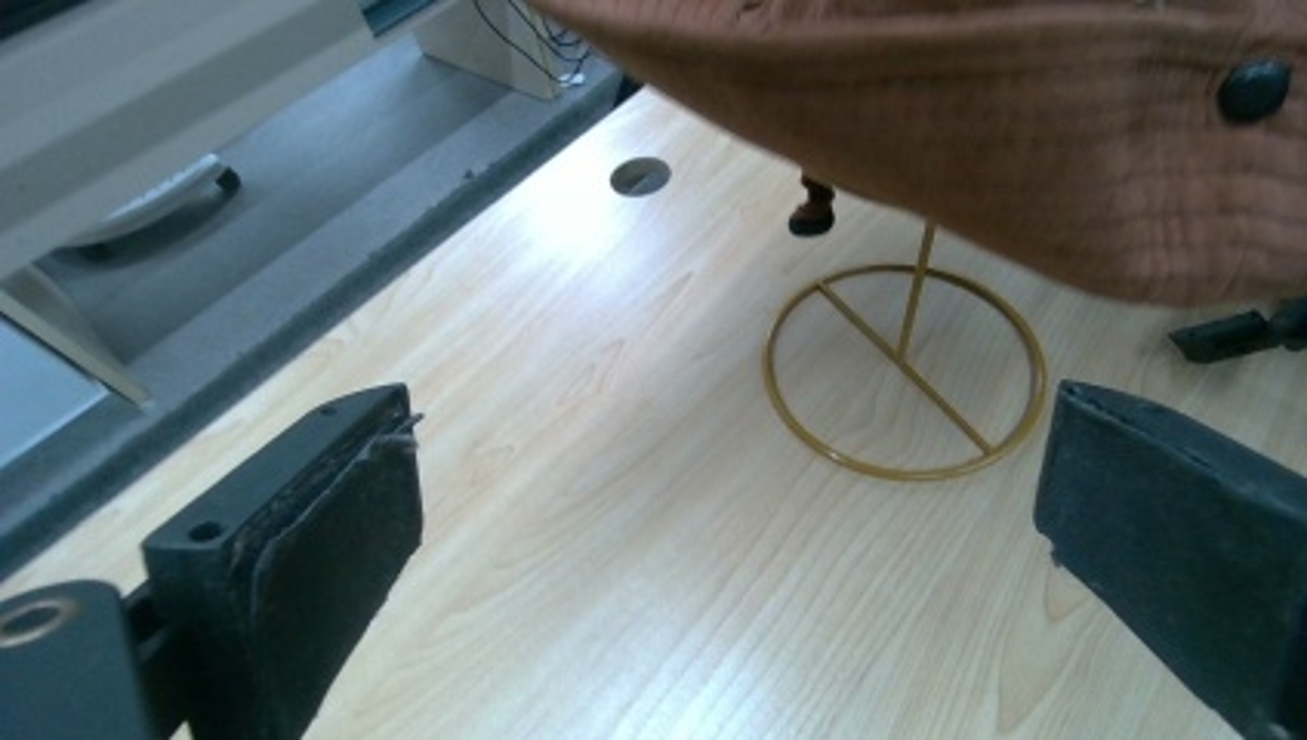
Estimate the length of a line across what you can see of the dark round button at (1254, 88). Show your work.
Physical size: about 1.2 cm
Edges: (1254, 63), (1254, 121)
Size in the image = 121 - 63 = 58 px
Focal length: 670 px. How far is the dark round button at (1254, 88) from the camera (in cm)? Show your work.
Depth = focal length * physical size / size in the image = 670 * 1.2 / 58 = 13.9 cm
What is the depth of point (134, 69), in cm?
109.8
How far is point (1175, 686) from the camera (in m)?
0.281
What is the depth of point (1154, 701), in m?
0.278
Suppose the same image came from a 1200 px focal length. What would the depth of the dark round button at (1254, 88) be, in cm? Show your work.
Depth = focal length * physical size / size in the image = 1200 * 1.2 / 58 = 24.8 cm
